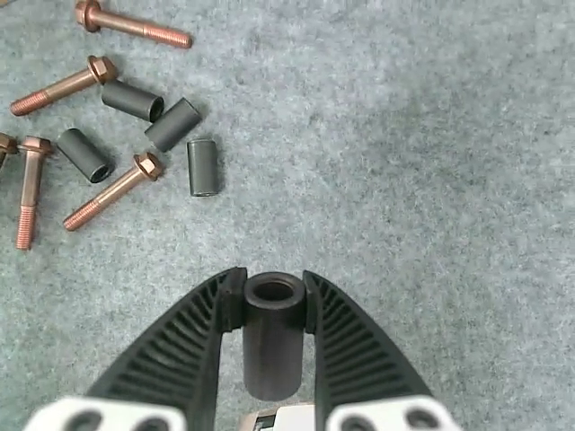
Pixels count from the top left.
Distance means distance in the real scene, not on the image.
* **range point (526,165) to point (313,148):** 14 centimetres.
* **camera depth of point (37,226):** 27 centimetres.
* **straight-line distance point (278,109) to point (252,410):** 20 centimetres.
* **distance from camera to point (278,109):** 27 centimetres.
* **point (26,34) z distance from camera:** 28 centimetres.
* **camera range to point (313,148):** 27 centimetres.
* **distance point (26,34) to point (237,364):** 27 centimetres.
